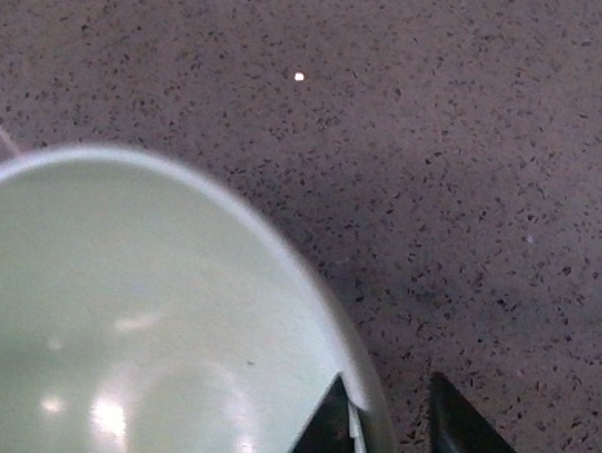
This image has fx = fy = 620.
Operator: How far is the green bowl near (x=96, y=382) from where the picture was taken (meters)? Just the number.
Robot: 0.18
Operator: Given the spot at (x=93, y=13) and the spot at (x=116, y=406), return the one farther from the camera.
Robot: spot at (x=93, y=13)
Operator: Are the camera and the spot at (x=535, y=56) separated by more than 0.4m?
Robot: No
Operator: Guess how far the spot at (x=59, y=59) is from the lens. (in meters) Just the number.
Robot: 0.25
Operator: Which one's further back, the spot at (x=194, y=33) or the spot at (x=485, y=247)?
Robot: spot at (x=194, y=33)
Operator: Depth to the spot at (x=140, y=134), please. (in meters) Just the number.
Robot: 0.24
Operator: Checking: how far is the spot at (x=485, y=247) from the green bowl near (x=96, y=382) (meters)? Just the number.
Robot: 0.13
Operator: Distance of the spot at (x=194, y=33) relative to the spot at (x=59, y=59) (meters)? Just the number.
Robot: 0.06
